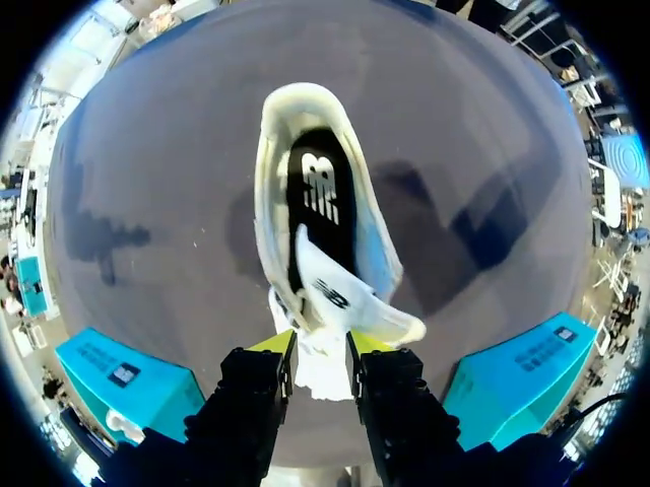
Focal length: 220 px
Need depth of pixel (218,272) from the camera. (Unit: centimeters)
Answer: 22.3 centimeters
Who's closer to the camera, pixel (155,171) or pixel (486,328)?
Answer: pixel (155,171)
How far away from the viewer does pixel (325,113) sit (centimeters)?
Answer: 10.0 centimeters
Which of pixel (350,89) and pixel (475,353) is at the greater distance from the camera?
Answer: pixel (475,353)
So how far away from us is pixel (417,170) in this picture (centimeters)?
Answer: 20.7 centimeters
